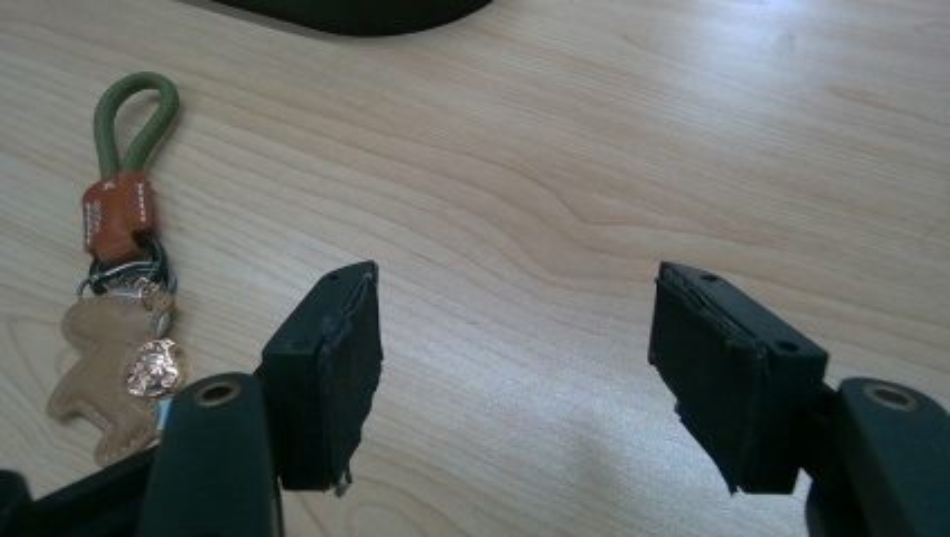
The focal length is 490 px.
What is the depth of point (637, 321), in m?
0.160
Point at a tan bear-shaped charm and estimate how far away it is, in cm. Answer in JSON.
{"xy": [113, 321], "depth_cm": 16.1}
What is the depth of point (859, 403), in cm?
6.2
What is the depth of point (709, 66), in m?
0.218
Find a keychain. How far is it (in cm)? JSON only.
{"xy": [124, 379], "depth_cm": 15.3}
